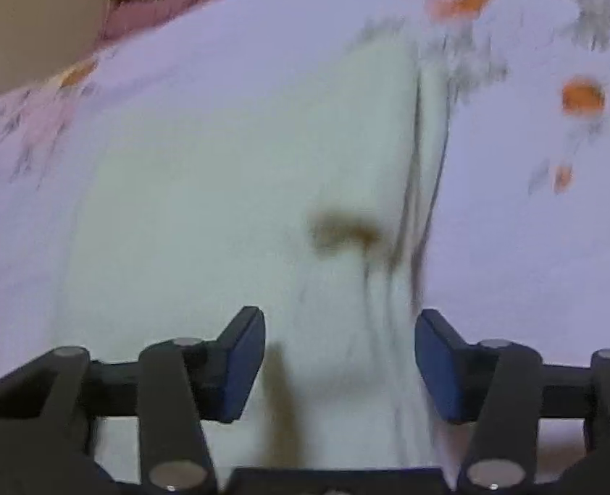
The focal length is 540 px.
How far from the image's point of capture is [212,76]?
0.400 meters

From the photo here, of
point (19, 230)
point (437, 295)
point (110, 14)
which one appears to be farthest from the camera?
point (110, 14)

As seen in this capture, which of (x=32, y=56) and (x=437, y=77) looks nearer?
(x=437, y=77)

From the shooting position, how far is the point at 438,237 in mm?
212

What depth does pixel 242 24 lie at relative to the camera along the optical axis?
1.418 ft

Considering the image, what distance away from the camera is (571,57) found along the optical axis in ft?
0.745

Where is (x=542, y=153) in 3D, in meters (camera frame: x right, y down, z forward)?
(0.099, -0.038, 0.207)

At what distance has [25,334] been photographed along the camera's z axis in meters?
0.329

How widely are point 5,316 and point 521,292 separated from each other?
13.73 inches

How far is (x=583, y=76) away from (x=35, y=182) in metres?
0.453

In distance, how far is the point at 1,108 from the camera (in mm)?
602

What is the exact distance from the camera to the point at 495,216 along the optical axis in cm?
20.3

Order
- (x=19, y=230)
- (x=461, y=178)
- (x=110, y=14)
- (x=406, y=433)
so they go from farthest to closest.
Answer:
(x=110, y=14)
(x=19, y=230)
(x=461, y=178)
(x=406, y=433)

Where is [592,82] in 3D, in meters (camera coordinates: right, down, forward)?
(0.131, -0.073, 0.212)

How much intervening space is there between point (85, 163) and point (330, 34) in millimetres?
228

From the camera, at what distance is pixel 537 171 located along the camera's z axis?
0.204 m

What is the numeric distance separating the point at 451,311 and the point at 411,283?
0.018 m

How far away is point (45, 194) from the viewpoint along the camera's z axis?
431 mm

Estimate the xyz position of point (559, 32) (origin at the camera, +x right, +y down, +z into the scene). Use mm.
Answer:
(132, -110, 241)

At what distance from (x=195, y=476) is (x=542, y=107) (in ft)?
0.718

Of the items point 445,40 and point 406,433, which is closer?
point 406,433

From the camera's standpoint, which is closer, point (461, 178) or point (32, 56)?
point (461, 178)

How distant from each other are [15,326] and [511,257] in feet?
1.058
